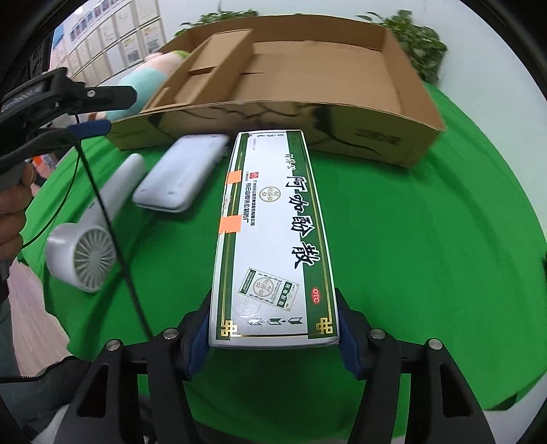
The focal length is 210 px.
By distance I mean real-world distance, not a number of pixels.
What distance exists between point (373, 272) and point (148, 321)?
0.604 feet

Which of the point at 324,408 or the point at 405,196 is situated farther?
the point at 405,196

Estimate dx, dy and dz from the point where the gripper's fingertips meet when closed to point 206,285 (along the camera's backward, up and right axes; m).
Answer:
(-0.021, -0.002, -0.052)

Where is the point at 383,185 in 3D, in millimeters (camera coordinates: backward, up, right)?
(-186, 49, 112)

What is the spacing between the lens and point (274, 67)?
26.9 cm

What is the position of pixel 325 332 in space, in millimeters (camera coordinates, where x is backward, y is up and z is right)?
(-86, -45, 24)

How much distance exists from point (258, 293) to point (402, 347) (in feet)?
0.24

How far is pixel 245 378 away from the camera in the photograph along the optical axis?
0.12 meters

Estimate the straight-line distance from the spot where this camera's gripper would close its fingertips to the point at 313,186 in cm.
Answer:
7.3

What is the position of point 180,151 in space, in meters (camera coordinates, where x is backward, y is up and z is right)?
(-0.184, 0.084, -0.094)

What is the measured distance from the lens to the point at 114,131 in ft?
0.66

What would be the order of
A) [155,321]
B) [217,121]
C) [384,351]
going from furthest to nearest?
[217,121] → [155,321] → [384,351]

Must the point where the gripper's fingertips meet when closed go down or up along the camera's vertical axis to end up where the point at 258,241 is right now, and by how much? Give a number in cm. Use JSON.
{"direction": "up", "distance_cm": 3.2}

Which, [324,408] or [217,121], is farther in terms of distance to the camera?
[217,121]

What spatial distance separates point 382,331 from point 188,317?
87 millimetres

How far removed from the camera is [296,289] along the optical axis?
99 mm

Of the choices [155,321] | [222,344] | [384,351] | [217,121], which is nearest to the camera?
[384,351]

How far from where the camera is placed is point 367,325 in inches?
3.17

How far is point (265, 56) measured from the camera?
286 mm

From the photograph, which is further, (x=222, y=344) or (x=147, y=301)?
(x=147, y=301)

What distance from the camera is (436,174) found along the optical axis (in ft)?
0.64

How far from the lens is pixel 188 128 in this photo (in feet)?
0.66

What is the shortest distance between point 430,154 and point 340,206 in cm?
17.7

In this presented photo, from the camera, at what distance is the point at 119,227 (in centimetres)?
17.6

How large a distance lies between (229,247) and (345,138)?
0.511 ft

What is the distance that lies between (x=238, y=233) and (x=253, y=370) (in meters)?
0.09

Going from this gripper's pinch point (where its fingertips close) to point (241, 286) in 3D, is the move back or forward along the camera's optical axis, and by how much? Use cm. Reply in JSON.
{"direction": "back", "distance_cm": 2.9}
